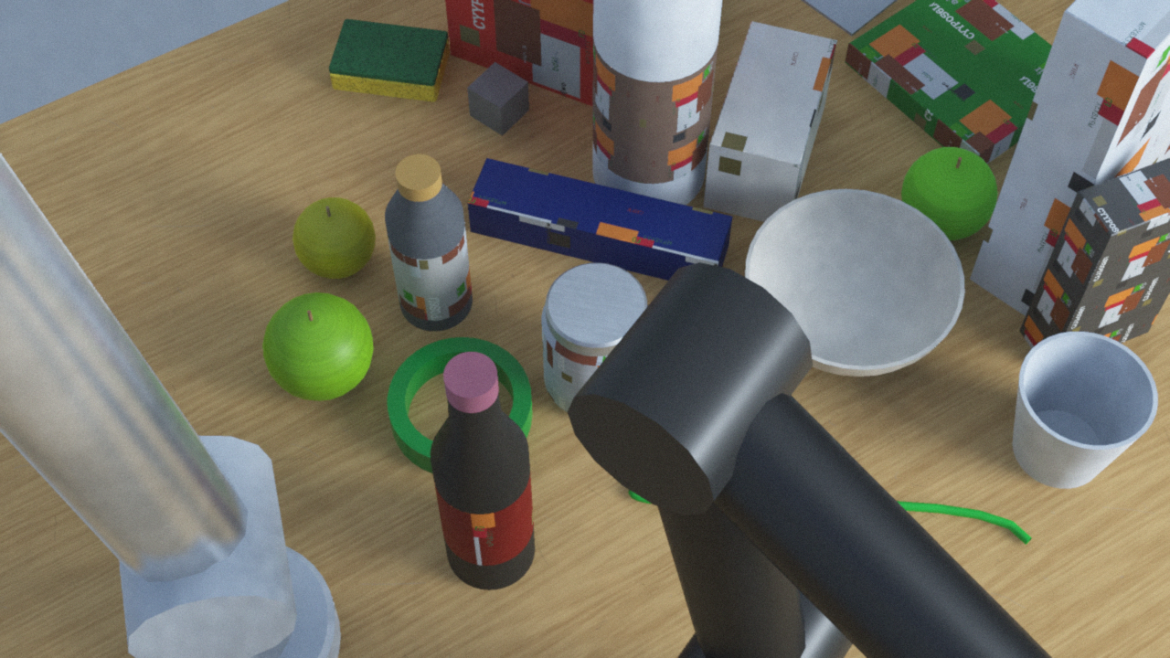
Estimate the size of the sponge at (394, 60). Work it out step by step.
True size ≈ 9.1 cm
Edges: (333, 53), (445, 67)
Size in the image = √((445 − 333)² + (67 − 53)²) = 113 px
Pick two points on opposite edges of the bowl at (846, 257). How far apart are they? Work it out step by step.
True size ≈ 14.9 cm
Edges: (802, 197), (921, 358)
Size in the image = √((921 − 802)² + (358 − 197)²) = 200 px
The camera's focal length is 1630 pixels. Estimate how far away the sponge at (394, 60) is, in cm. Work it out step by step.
Depth = focal length × true size ÷ size in the image = 1630 × 9.1 ÷ 113 = 131.3 cm
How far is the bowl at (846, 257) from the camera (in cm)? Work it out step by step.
Depth = focal length × true size ÷ size in the image = 1630 × 14.9 ÷ 200 = 121.4 cm
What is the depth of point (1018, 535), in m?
1.10
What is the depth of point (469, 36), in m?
1.31
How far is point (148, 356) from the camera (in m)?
1.19
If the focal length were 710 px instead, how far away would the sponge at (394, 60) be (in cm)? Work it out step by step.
Depth = focal length × true size ÷ size in the image = 710 × 9.1 ÷ 113 = 57.2 cm
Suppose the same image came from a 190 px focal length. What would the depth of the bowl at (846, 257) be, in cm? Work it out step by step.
Depth = focal length × true size ÷ size in the image = 190 × 14.9 ÷ 200 = 14.2 cm
